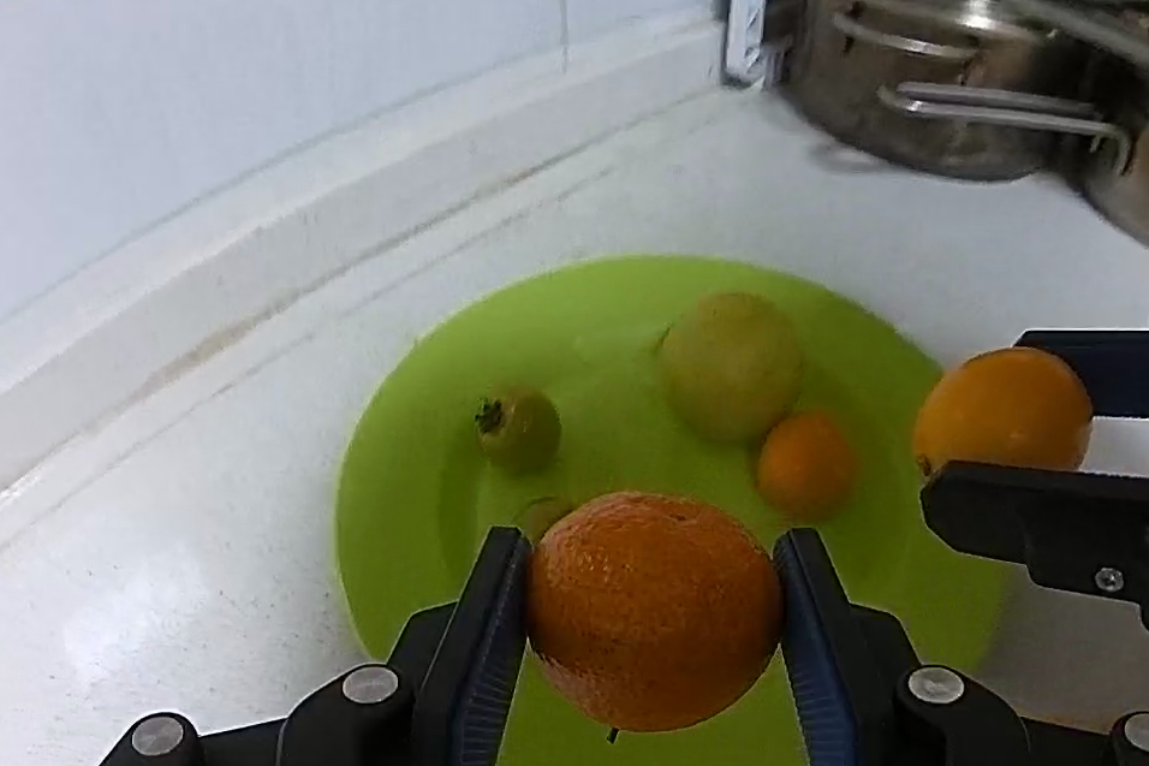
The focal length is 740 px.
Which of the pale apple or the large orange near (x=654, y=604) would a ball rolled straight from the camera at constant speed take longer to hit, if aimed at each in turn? The pale apple
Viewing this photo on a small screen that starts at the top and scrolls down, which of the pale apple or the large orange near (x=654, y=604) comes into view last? The large orange
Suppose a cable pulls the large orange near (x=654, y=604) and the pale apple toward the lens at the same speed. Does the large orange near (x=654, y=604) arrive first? Yes
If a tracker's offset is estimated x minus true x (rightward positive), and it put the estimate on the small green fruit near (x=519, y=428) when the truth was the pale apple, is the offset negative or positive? Negative
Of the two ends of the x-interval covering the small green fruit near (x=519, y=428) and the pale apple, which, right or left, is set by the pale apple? Right
